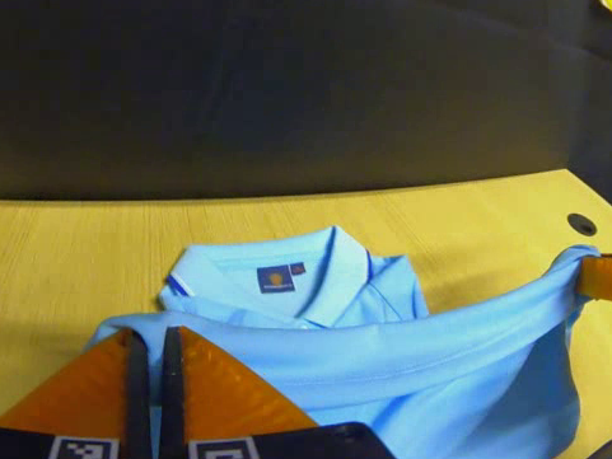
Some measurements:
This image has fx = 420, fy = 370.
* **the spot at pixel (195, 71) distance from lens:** 24.7 centimeters
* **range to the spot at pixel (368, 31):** 25.9 centimeters
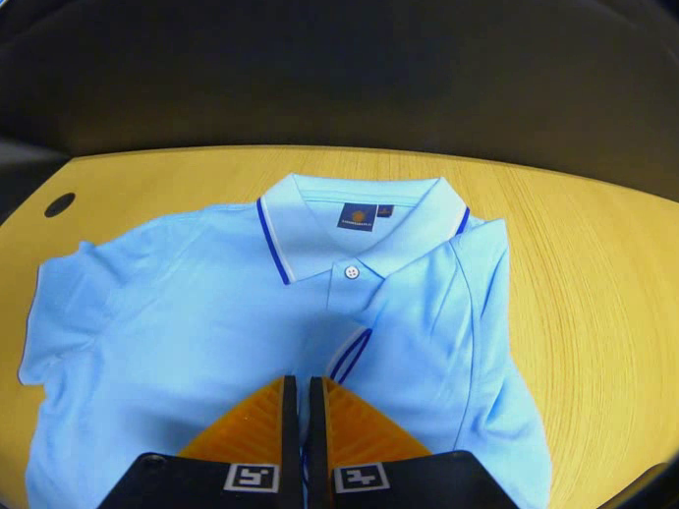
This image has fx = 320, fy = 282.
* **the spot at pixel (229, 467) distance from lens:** 6.4 centimeters
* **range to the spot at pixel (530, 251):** 21.6 centimeters
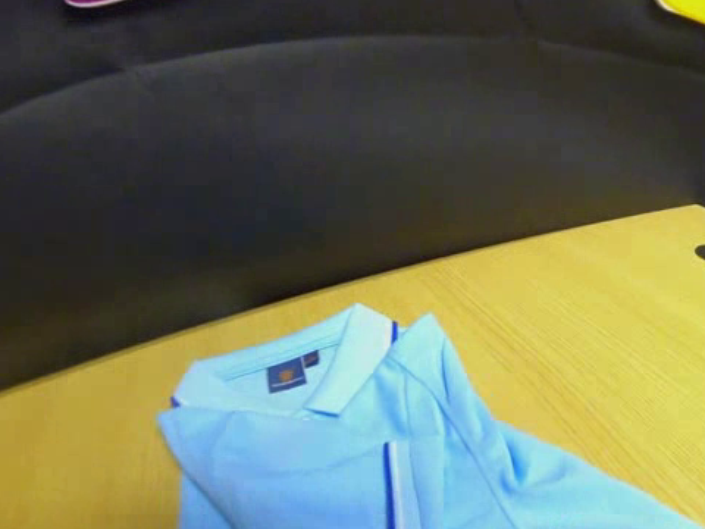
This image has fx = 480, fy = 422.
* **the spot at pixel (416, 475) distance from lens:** 20.6 centimeters
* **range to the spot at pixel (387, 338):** 33.8 centimeters
